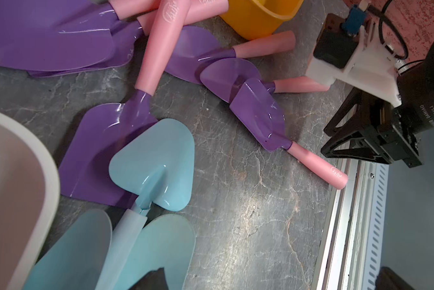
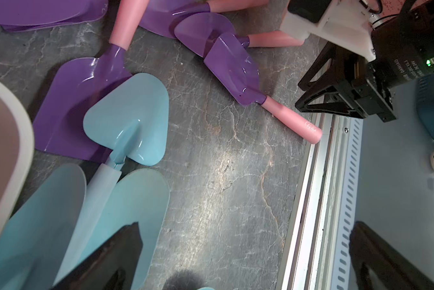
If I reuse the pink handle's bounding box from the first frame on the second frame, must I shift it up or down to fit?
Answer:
up
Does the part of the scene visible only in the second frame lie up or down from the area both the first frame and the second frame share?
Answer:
down
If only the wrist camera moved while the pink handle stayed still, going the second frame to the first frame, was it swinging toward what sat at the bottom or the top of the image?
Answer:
the top
